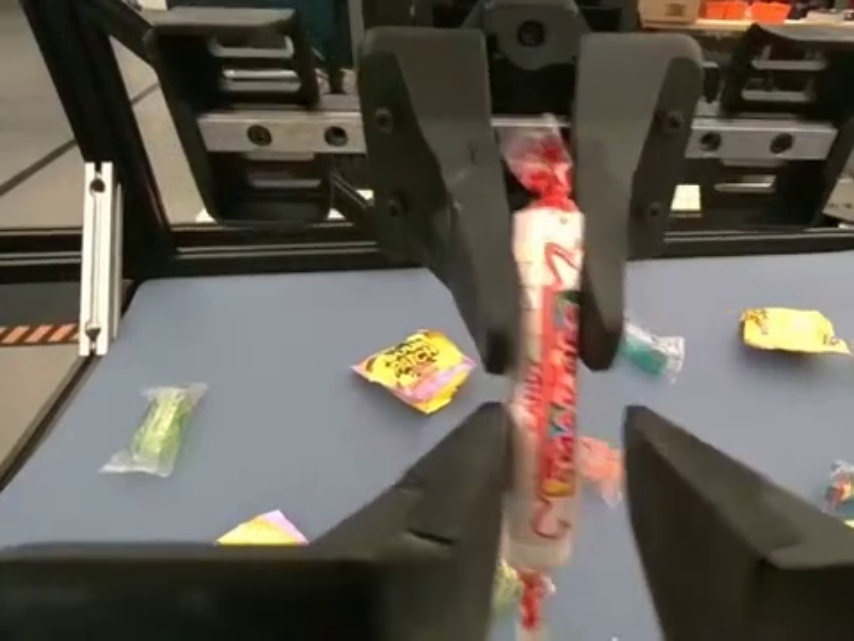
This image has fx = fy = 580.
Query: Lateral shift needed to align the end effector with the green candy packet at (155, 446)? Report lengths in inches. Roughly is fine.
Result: left by 9 in
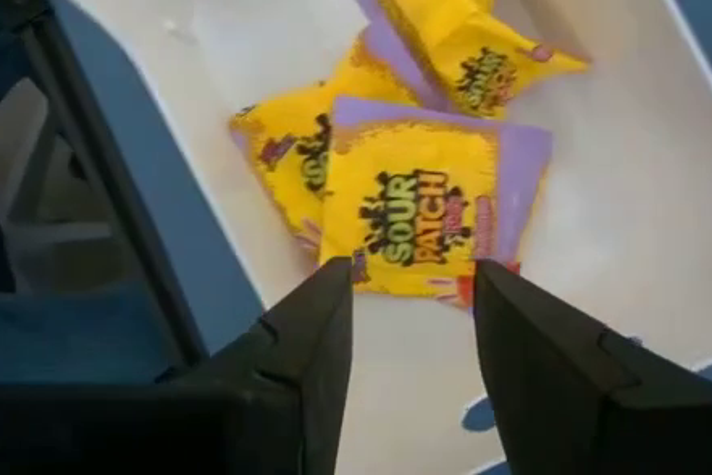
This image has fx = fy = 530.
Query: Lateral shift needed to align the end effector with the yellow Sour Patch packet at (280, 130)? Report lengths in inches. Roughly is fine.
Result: left by 2 in
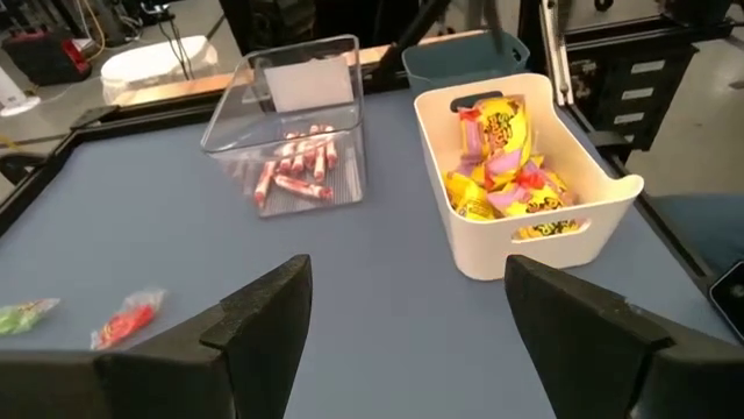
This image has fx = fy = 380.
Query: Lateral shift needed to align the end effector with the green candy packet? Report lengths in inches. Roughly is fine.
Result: left by 14 in
